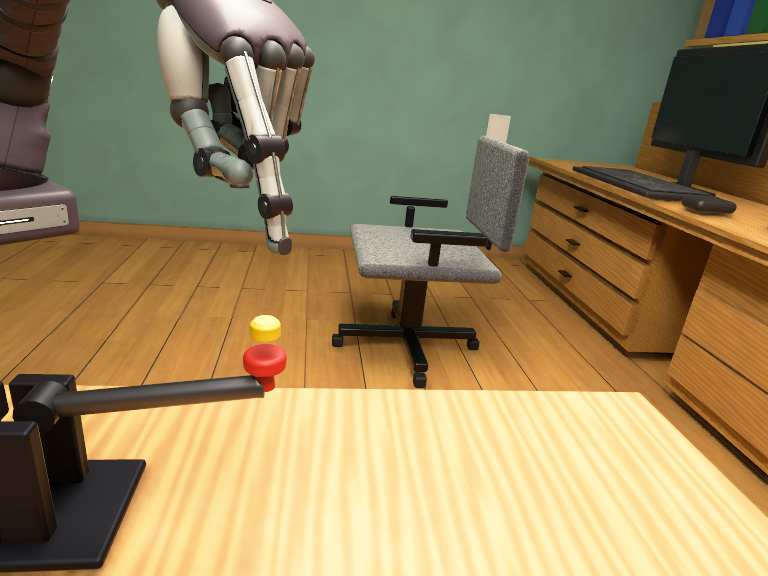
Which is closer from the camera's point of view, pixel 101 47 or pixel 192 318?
pixel 192 318

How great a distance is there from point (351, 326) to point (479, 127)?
6.219 feet

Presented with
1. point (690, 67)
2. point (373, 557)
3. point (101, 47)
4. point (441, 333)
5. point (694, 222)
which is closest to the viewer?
point (373, 557)

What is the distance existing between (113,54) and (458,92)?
2126 millimetres

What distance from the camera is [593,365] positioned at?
2.37 metres

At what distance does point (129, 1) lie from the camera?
9.588 feet

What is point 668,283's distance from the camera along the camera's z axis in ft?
7.50

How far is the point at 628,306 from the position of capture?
2.37 m

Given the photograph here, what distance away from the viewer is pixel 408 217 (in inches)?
93.91

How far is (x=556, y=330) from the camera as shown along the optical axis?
8.827 feet

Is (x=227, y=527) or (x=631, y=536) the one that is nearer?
(x=227, y=527)

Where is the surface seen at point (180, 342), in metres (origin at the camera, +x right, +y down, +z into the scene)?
(-0.882, 0.236, 2.198)

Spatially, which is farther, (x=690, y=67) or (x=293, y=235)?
(x=293, y=235)

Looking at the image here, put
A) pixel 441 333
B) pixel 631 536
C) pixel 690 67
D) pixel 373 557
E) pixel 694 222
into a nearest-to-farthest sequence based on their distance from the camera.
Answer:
pixel 373 557 → pixel 631 536 → pixel 694 222 → pixel 441 333 → pixel 690 67

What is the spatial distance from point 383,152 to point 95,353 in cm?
215.6

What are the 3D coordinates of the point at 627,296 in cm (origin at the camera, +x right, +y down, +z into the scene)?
(116.6, 4.1, 242.7)

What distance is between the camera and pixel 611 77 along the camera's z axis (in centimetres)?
342.7

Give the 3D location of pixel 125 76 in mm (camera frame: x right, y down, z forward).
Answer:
(-1563, -1279, 3066)

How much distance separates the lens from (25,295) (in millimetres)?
2467

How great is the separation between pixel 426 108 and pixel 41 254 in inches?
99.37

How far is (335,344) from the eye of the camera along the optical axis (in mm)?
2280

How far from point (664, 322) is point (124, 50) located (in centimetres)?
332.0

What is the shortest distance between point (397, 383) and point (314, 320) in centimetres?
64.9
